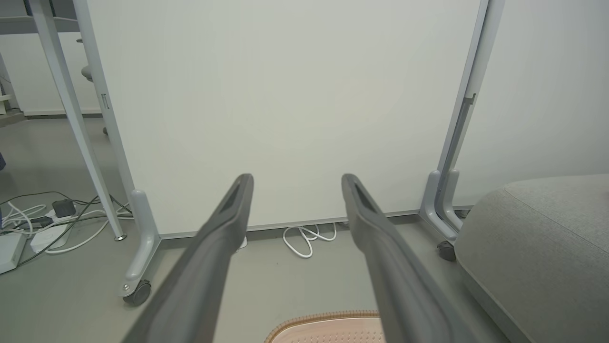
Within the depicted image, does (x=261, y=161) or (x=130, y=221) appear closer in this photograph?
(x=261, y=161)

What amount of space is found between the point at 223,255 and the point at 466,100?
87.2 centimetres

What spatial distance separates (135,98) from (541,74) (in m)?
1.201

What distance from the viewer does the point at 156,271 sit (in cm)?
69.2

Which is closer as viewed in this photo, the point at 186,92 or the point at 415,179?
the point at 186,92

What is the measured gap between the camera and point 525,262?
0.426 m

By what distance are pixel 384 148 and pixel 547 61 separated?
0.595 metres

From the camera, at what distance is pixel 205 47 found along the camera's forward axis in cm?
54.1

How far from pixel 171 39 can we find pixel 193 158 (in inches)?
11.74

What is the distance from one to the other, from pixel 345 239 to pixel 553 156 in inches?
35.07

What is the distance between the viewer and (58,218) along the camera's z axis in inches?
33.72

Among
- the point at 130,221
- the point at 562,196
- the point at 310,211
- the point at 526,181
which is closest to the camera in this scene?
the point at 562,196

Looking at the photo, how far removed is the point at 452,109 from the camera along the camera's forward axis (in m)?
0.718

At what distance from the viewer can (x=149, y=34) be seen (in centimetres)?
51.1

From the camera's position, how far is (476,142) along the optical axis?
78.4cm

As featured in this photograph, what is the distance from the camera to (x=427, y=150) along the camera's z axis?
765mm

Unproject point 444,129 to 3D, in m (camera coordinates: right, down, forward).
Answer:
(0.456, -0.111, 0.742)

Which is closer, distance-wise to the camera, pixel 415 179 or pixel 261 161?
pixel 261 161

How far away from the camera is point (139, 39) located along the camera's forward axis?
51.1cm

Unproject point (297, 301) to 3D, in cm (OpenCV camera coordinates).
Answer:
(-1.6, 37.1, 61.6)

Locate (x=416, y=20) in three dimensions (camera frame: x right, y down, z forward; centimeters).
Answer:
(29.3, -37.5, 59.1)

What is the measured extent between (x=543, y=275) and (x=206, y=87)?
80.5 cm

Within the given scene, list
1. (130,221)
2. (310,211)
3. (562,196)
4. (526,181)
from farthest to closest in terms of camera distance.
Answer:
(130,221)
(310,211)
(526,181)
(562,196)
